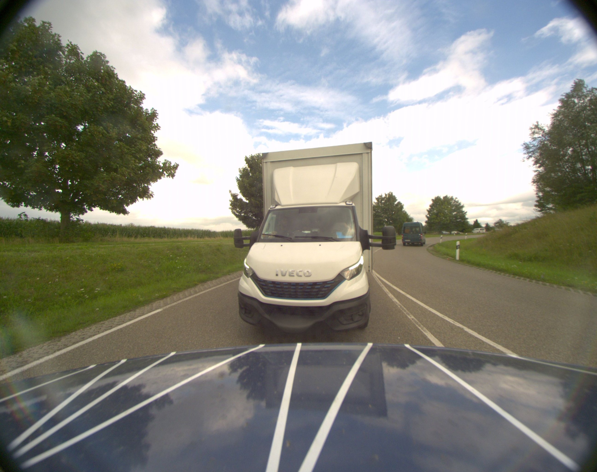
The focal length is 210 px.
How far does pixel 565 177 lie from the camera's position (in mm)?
17417

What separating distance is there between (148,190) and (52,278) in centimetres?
841

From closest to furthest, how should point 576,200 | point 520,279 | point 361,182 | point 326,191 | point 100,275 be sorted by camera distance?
point 326,191
point 361,182
point 100,275
point 520,279
point 576,200

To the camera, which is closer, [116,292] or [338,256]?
[338,256]

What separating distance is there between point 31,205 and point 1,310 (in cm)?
976

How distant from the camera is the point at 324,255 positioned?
3.15 m

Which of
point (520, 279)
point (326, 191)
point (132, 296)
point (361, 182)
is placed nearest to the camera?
point (326, 191)

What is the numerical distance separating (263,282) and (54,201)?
49.6ft

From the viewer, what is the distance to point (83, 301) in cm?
537

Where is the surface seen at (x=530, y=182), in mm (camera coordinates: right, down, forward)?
(20763, -5047, 18850)

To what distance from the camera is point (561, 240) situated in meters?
11.3

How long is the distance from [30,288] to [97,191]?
281 inches

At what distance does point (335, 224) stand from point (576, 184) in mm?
24804

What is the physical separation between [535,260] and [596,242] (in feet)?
6.89

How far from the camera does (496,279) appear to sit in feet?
25.3

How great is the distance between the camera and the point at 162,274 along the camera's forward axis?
782 centimetres

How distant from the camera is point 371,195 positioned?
15.1ft

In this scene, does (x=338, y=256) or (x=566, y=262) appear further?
(x=566, y=262)

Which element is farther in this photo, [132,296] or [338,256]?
[132,296]

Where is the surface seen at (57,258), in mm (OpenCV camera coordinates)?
(-7217, 600, 6237)

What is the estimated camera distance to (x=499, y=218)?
73496 millimetres

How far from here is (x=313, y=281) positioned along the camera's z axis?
8.82 feet

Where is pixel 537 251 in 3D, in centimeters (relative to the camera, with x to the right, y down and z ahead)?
(1330, 71, 1173)
